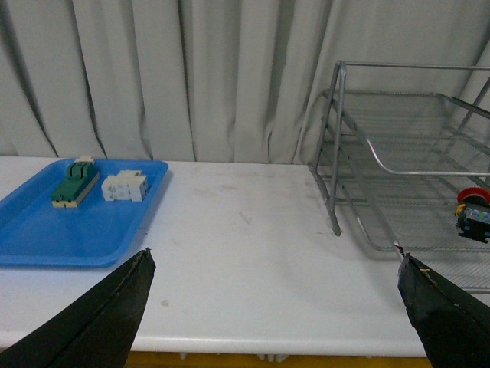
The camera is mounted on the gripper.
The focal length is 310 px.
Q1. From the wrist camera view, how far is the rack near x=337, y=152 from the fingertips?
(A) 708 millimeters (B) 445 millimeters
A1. (B) 445 millimeters

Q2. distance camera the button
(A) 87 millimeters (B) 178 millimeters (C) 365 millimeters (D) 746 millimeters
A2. (C) 365 millimeters

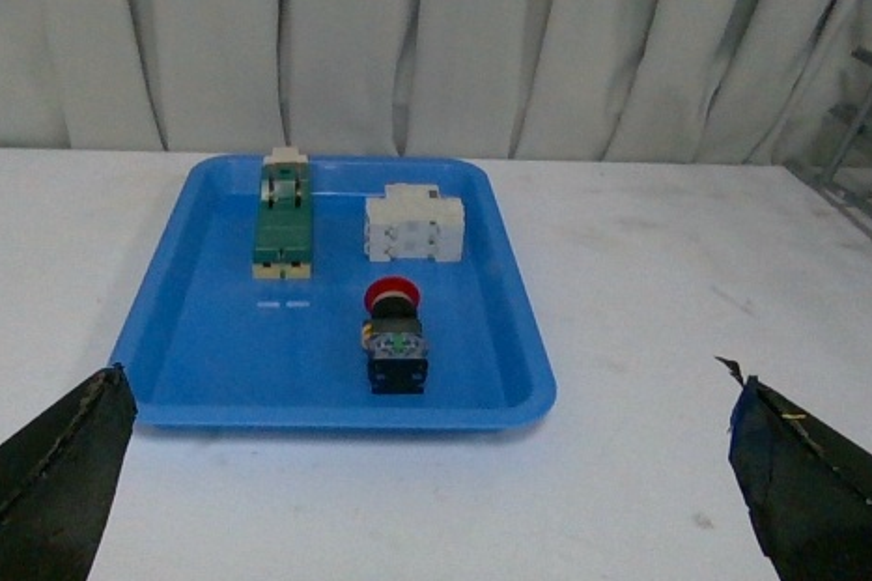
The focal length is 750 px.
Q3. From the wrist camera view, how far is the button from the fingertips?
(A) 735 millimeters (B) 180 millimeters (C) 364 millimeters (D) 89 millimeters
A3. (C) 364 millimeters

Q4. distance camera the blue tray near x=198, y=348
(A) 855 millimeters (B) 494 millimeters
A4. (B) 494 millimeters

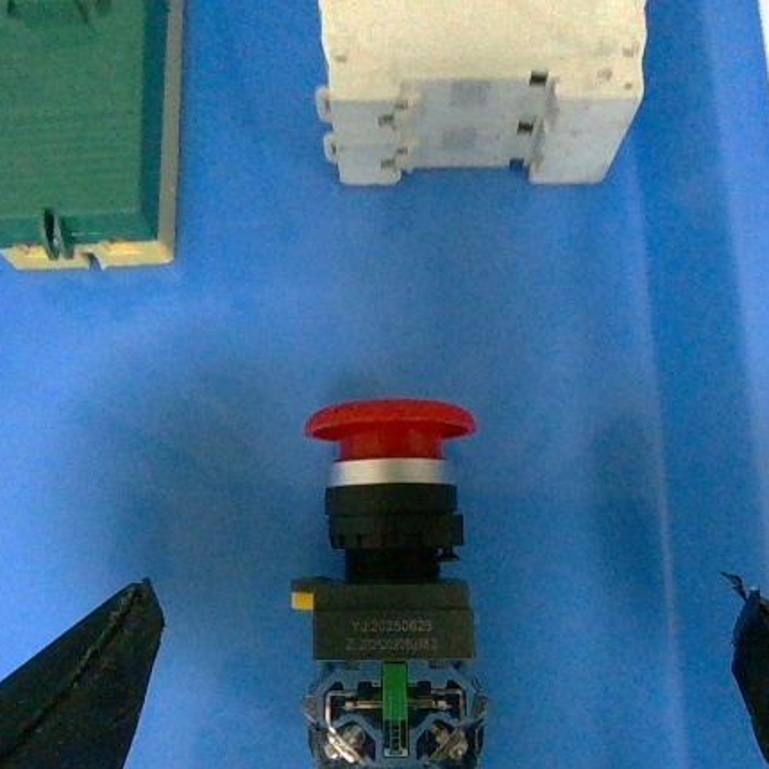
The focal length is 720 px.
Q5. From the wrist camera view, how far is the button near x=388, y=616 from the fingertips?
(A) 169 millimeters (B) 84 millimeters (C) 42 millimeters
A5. (C) 42 millimeters

